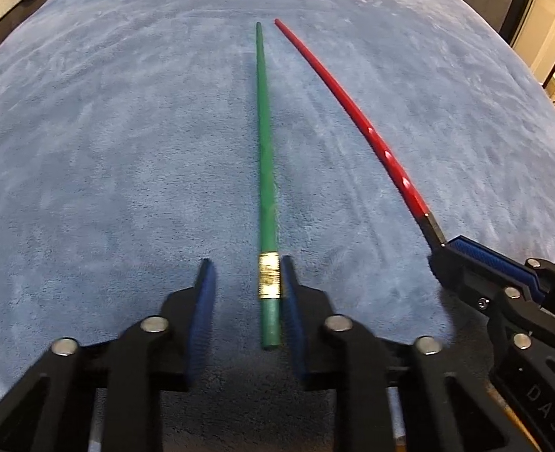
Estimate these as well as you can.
the glossy green chopstick at (265,144) depth from viewpoint (meters) = 0.155
straight-line distance point (427,176) to the glossy green chopstick at (265,144) (meters) = 0.096
point (396,353) depth estimate (meters) = 0.077
distance from camera to point (336,145) (meters) = 0.162
